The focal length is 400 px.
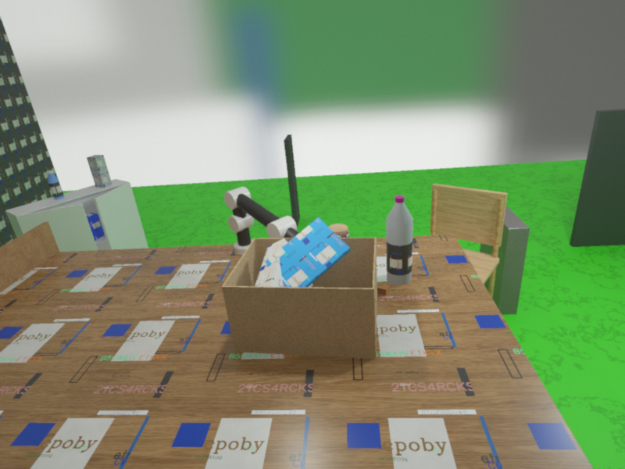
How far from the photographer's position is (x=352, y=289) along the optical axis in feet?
3.294

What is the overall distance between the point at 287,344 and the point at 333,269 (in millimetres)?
321

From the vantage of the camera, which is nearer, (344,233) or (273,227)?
(273,227)

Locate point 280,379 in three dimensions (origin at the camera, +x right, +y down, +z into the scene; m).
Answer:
(-0.084, 0.377, 1.044)

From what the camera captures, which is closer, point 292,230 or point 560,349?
point 292,230

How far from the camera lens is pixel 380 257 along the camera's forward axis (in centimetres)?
159.9

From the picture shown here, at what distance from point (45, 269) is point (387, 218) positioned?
58.63 inches

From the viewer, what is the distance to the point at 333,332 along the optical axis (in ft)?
3.511

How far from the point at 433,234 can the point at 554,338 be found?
912 millimetres

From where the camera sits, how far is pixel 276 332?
110.1cm

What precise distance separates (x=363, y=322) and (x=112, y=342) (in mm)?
784

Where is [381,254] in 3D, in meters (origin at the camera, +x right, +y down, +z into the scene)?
(0.279, 0.080, 1.622)

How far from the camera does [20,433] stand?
95.4cm

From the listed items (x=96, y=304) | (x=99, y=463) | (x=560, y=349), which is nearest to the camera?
(x=99, y=463)

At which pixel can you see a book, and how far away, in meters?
[309, 255], 1.146 meters

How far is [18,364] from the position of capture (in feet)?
3.885

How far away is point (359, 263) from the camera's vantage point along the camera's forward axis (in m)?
1.306

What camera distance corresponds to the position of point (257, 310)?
1080 millimetres

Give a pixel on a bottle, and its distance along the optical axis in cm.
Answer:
(399,243), 133.6 cm
